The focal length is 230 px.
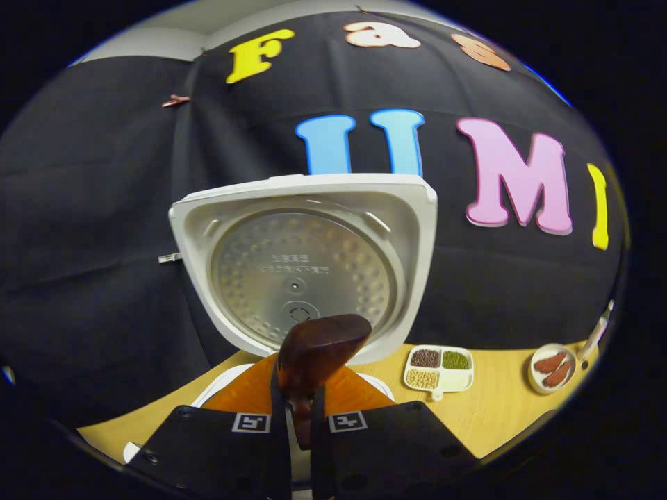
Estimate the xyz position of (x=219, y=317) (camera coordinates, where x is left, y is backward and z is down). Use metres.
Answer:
(0.139, -0.238, 0.095)

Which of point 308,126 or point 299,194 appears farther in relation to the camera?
point 308,126

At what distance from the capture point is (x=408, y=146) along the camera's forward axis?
47.4cm

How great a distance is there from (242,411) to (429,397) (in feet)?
1.351

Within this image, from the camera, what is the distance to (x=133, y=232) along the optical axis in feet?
1.820

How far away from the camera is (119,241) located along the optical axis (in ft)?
1.648

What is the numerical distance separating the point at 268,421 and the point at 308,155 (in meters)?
0.628

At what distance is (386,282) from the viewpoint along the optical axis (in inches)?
7.88

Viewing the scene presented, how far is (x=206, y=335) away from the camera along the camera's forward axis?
772 mm

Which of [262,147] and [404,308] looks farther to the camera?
[262,147]

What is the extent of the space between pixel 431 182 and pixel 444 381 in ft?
1.599

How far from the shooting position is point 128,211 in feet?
1.732

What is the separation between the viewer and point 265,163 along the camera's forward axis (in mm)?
617

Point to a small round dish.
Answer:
(552, 368)

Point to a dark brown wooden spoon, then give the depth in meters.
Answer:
(315, 354), 0.077 meters

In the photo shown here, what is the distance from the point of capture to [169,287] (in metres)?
0.696

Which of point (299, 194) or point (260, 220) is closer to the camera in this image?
point (299, 194)

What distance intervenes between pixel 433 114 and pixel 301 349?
0.620 meters

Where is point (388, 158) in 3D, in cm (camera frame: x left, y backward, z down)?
(-14.5, -50.7, -25.8)
